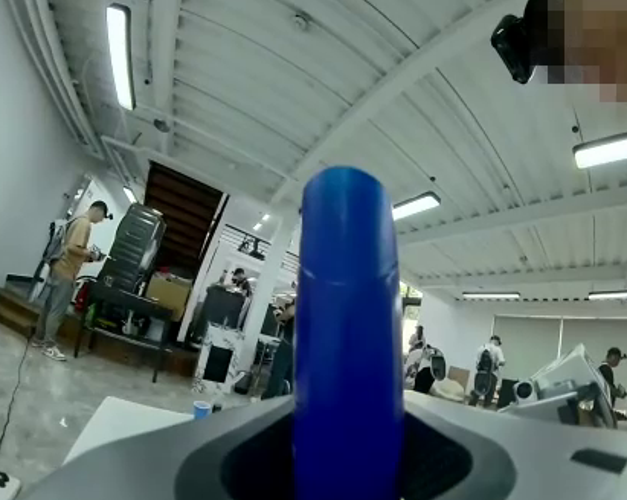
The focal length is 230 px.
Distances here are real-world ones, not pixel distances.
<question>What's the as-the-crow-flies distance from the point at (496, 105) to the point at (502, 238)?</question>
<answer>206.9 centimetres</answer>
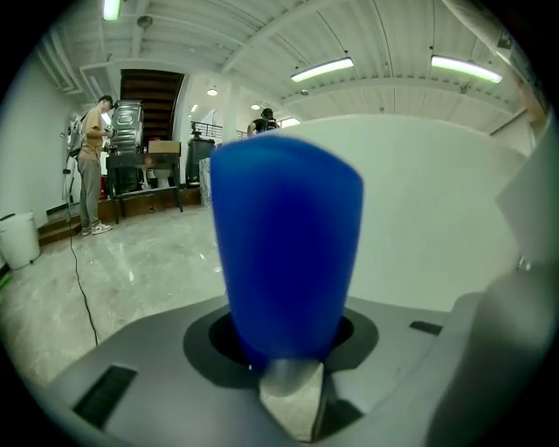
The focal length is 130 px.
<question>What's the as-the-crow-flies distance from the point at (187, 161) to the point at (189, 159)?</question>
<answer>7.8 centimetres</answer>
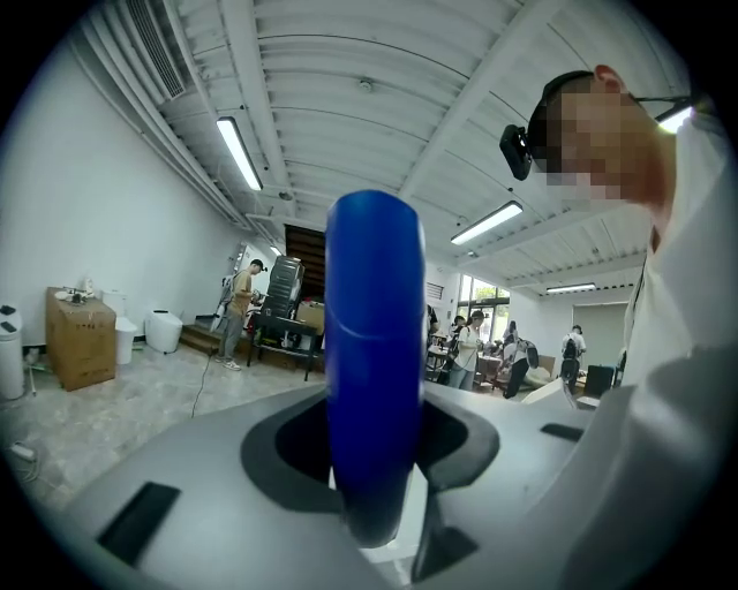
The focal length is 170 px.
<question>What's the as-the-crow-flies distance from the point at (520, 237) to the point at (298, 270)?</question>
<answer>391.2 centimetres</answer>
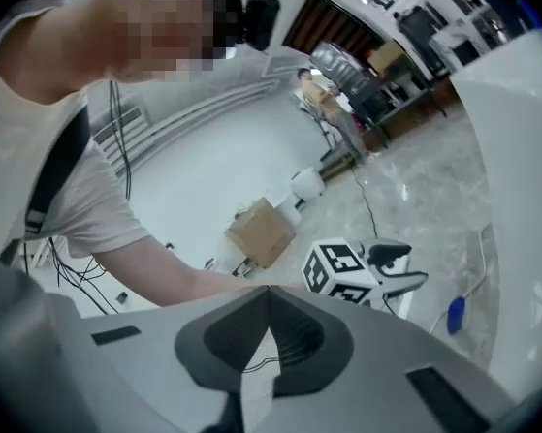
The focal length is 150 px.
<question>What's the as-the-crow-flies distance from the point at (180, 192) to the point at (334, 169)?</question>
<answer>276.8 centimetres</answer>
